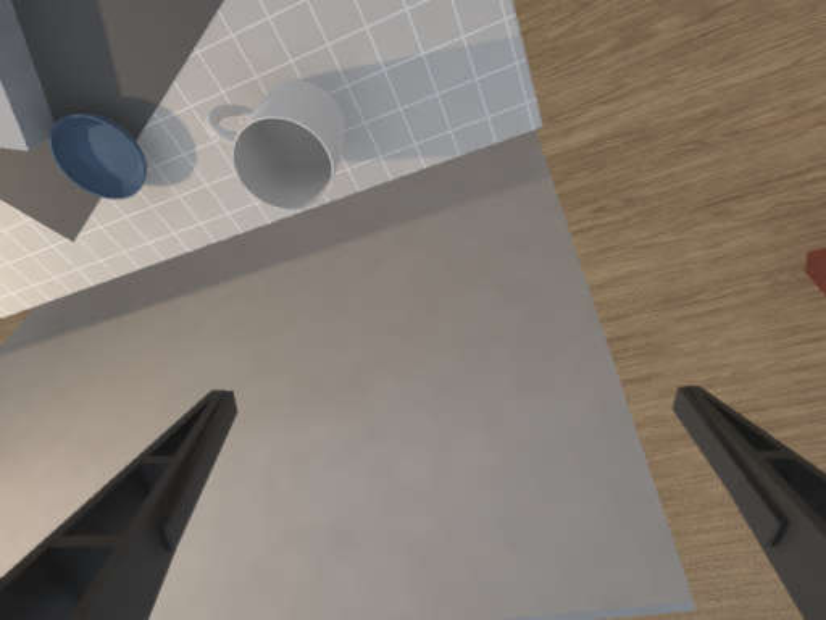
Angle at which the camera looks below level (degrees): 48
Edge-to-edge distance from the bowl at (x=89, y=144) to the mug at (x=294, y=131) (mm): 95
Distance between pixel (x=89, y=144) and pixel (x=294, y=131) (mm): 198
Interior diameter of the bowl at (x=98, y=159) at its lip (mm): 80
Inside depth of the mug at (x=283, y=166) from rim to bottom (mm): 77
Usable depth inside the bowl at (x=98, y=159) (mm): 17
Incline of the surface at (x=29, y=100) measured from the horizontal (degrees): 90
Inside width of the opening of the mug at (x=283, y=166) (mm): 77
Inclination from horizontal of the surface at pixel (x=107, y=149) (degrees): 0
